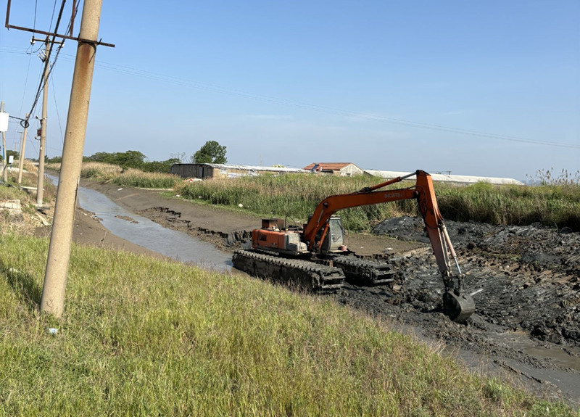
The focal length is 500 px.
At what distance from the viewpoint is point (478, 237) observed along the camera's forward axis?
18.7 metres

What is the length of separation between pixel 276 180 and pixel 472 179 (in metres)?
40.0

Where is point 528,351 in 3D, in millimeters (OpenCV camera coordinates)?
(4270, 2561, 8906)

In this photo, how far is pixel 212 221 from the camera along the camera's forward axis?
92.4 feet

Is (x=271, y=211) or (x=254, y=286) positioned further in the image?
(x=271, y=211)

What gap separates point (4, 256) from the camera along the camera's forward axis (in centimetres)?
997

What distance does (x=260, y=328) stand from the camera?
6.70 m

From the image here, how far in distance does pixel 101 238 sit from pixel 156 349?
15.3 meters

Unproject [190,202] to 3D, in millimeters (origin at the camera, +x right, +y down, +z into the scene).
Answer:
(-7532, -438, 37531)

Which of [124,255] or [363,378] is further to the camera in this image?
[124,255]

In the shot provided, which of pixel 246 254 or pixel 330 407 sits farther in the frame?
pixel 246 254

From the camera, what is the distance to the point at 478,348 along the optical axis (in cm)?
859

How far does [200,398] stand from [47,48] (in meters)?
27.3

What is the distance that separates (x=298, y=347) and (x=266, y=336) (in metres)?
0.44

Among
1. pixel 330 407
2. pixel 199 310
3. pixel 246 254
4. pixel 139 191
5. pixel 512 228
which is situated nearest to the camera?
pixel 330 407

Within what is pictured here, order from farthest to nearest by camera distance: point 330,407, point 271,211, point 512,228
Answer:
point 271,211, point 512,228, point 330,407

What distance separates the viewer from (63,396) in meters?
4.29

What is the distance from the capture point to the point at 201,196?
38938 millimetres

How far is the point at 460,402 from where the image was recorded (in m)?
5.02

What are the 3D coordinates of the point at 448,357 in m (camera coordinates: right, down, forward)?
(2.07, 1.95, 6.48)

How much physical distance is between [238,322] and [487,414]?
3.33 metres

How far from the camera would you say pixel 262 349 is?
19.4ft

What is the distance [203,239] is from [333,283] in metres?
11.8
